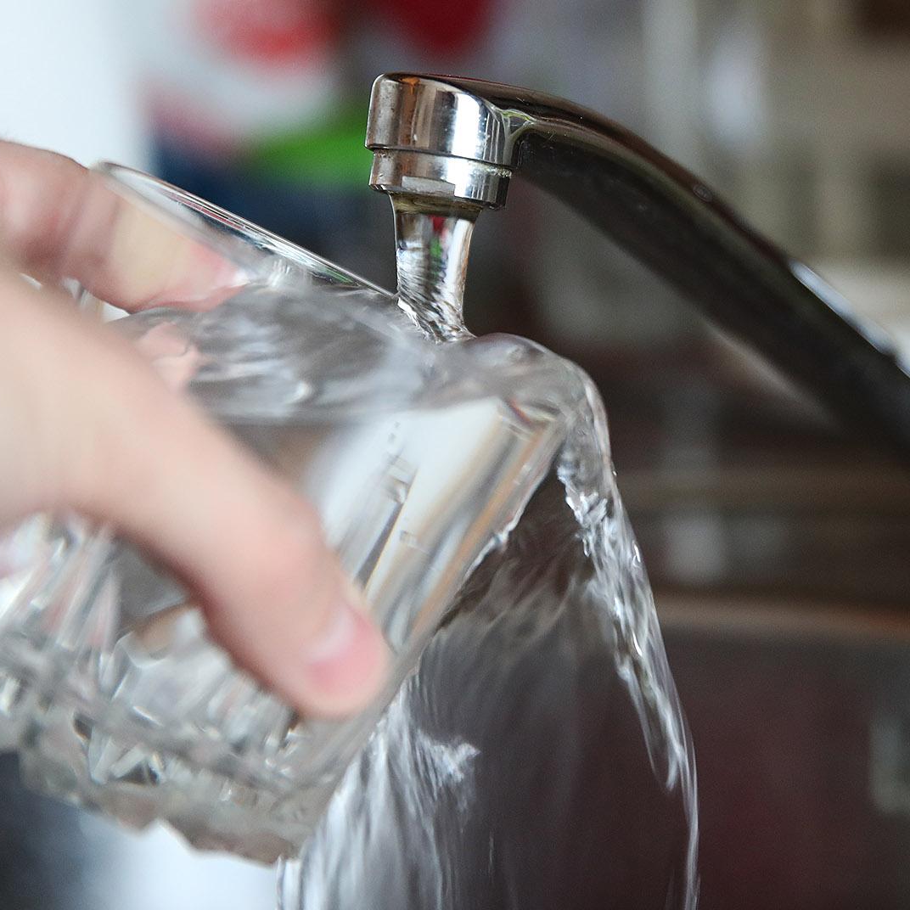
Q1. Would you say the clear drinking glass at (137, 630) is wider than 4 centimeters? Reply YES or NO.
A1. YES.

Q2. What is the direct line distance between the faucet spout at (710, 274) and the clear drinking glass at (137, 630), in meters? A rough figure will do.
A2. Around 0.15 meters, point to point.

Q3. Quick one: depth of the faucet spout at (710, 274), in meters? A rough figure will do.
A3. Around 0.42 meters.

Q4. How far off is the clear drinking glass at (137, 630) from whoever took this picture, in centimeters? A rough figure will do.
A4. 31 centimeters or so.

